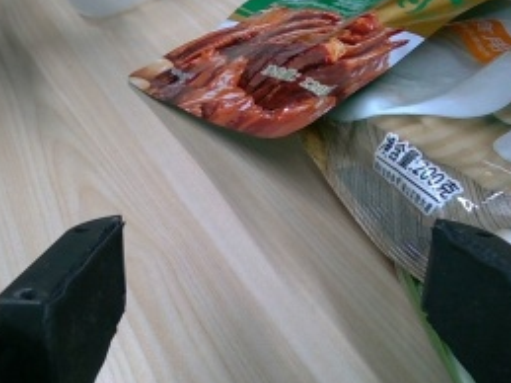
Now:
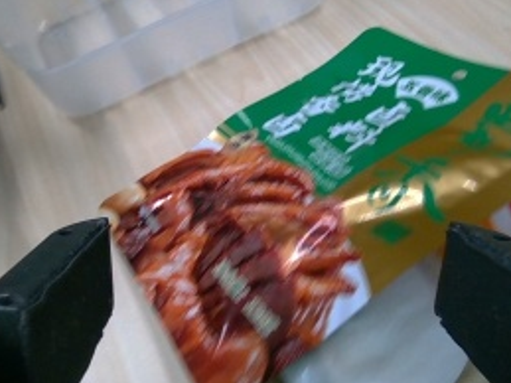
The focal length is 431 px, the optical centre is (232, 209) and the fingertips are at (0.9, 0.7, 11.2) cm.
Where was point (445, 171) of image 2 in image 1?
out of view
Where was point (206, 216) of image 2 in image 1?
[241, 53]
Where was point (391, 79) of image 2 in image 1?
out of view
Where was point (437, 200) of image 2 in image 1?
out of view
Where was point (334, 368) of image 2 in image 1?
[400, 99]
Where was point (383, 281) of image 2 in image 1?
[433, 30]
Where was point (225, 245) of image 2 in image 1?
[269, 57]
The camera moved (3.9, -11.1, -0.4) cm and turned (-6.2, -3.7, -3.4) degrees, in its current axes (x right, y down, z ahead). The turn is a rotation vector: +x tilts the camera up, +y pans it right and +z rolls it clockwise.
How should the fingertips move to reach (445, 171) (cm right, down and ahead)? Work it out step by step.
Match in image 1: out of view, so can't triangulate
Depth by eye ≈ 19.6 cm
Right of the camera = (x − centre x) × depth / focal length = (445 − 232) × 19.6 / 431 = 9.7 cm
Down from the camera = (y − centre y) × depth / focal length = (171 − 209) × 19.6 / 431 = -1.7 cm
Offset = (right, down, depth) − fingertips = (9.7, -1.7, 19.6) − (0.9, 0.7, 11.2) = (8.8, -2.4, 8.4) cm
Is that point where the fingertips would close? no
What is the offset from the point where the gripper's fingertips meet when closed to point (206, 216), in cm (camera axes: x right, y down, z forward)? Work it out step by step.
Match in image 1: (241, 53)
Lens distortion: small
Without the rotation = (241, 53) rotated by (6.2, 3.7, 3.4) degrees = (281, -1)
Shift in y = -1 − 216 = -217 px
Pixels from centre = -1 − 209 = -210 px
Depth = (focal length × move down − pixels from centre × move ahead) / shift = (431 × (-11.1) − (-210) × (-0.4)) / (-217) = (-4784.1 − 84) / (-217) = -4868.1 / (-217) = 22.4 cm
Right of the camera = (x − centre x) × depth / focal length = (206 − 232) × 22.4 / 431 = -1.4 cm
Down from the camera = (y − centre y) × depth / focal length = (216 − 209) × 22.4 / 431 = 0.4 cm
Offset = (right, down, depth) − fingertips = (-1.4, 0.4, 22.4) − (0.9, 0.7, 11.2) = (-2.3, -0.3, 11.2) cm
Is that point where the fingertips would close? no
